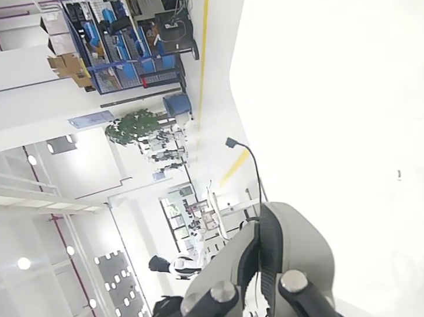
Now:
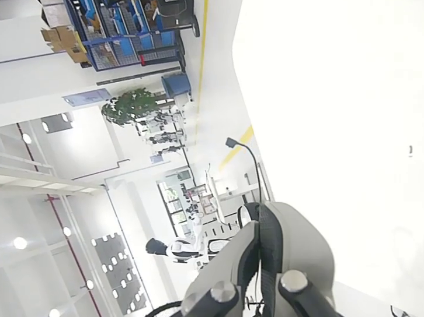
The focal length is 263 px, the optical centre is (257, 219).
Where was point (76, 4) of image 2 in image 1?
[81, 33]
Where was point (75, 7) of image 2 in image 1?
[80, 36]
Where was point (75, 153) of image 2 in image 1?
[79, 173]
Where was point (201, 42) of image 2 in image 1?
[201, 64]
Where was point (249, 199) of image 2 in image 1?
[251, 214]
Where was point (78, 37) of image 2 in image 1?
[83, 63]
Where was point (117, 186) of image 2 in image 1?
[120, 204]
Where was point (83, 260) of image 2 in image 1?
[86, 278]
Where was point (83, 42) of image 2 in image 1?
[88, 67]
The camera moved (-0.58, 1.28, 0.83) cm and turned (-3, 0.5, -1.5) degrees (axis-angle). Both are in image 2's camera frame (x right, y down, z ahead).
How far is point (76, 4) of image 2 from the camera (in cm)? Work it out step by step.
Same point in image 1: (81, 33)
Lens distortion: small
With the camera's turn undone = (81, 33) rotated by (3, -0.5, 1.5) degrees = (76, 5)
Parallax in y = 5 - 4 = 1 px, too small to triangulate
Depth ≈ 394.0 cm
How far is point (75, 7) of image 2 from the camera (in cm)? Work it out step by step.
Same point in image 1: (80, 36)
Lens distortion: small
With the camera's turn undone = (80, 36) rotated by (3, -0.5, 1.5) degrees = (75, 9)
Parallax in y = 9 - 7 = 2 px, too small to triangulate
Depth ≈ 392.3 cm
